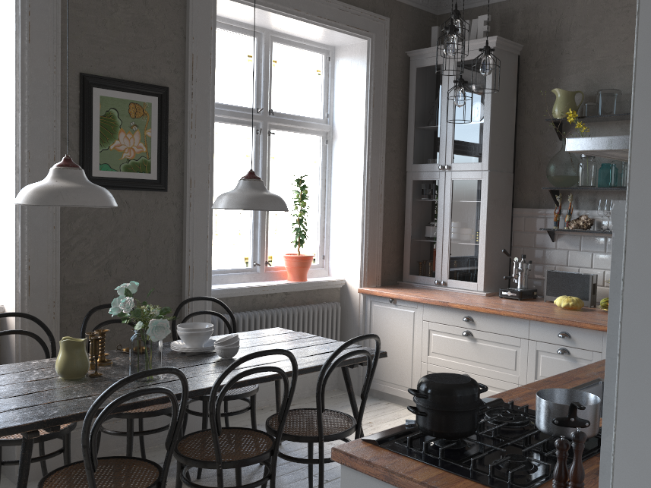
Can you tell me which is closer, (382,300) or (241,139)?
(382,300)

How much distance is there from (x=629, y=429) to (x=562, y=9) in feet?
14.5

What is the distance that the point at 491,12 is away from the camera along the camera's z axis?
5.31 metres

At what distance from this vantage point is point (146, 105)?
3.99 meters

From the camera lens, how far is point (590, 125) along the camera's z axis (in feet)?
15.4

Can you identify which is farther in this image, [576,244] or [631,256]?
[576,244]

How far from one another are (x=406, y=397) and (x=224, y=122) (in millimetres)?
2381

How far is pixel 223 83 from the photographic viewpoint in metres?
8.99

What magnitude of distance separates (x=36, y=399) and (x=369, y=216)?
311 cm

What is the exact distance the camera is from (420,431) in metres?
1.87

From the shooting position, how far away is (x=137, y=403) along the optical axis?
2601 millimetres

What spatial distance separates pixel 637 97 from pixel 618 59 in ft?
12.7

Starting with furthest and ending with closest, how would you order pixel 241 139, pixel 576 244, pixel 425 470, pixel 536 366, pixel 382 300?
pixel 241 139
pixel 382 300
pixel 576 244
pixel 536 366
pixel 425 470

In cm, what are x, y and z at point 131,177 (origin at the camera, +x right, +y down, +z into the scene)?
(-110, -38, 395)

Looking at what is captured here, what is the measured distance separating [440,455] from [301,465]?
2.34 meters

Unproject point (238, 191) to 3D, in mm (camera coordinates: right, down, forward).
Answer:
(-415, -252, 3284)

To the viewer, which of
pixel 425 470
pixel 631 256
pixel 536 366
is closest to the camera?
pixel 631 256

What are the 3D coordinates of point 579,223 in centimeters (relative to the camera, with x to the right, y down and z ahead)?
(178, -14, 461)

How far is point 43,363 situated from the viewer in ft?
10.4

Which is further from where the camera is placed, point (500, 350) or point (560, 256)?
point (560, 256)

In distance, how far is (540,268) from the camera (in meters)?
4.97

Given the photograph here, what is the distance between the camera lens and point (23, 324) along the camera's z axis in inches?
141

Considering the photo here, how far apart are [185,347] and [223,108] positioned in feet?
6.49
